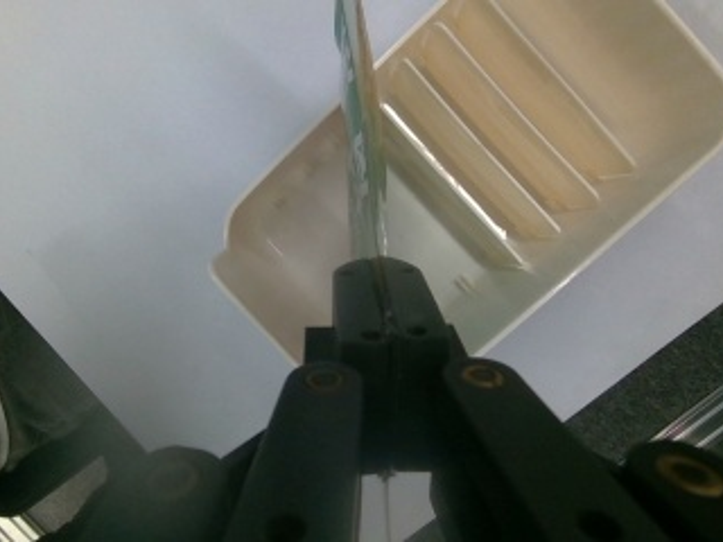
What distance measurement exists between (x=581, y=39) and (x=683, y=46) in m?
0.058

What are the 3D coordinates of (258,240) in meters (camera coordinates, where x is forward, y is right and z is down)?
(0.320, -0.068, -0.020)

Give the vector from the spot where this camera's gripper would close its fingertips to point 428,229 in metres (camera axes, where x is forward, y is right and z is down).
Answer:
(0.206, 0.041, -0.033)

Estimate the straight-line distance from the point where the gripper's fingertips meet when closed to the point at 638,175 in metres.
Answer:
0.215

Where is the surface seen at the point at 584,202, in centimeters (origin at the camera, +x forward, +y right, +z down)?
(28.3, 12.4, -3.9)

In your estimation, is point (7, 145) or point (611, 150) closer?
point (611, 150)

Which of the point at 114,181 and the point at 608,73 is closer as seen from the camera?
the point at 608,73

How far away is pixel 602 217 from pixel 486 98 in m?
0.093

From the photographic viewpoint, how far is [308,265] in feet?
1.070

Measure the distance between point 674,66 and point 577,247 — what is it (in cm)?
9.6

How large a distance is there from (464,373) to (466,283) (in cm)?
24.9

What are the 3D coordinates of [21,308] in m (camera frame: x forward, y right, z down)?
(0.337, -0.246, 0.027)

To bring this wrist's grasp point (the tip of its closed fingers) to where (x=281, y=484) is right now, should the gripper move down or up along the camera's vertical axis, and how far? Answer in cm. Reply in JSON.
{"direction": "down", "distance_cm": 1.8}

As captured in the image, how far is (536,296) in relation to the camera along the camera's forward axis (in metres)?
0.247

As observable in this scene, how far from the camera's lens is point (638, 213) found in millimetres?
236

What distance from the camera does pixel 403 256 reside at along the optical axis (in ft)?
1.054

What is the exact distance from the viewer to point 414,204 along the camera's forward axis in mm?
316

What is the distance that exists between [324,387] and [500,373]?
0.091 ft

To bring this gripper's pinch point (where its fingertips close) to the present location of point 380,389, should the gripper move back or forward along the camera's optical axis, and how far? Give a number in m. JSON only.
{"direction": "back", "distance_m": 0.026}

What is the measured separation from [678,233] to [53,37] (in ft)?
1.405

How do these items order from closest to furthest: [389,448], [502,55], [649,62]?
[389,448]
[649,62]
[502,55]

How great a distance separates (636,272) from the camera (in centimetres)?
33.2

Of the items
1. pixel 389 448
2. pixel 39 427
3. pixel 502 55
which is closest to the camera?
pixel 389 448

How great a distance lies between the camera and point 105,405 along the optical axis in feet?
1.136

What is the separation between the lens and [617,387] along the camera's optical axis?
1088 mm

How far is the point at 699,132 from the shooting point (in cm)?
24.5
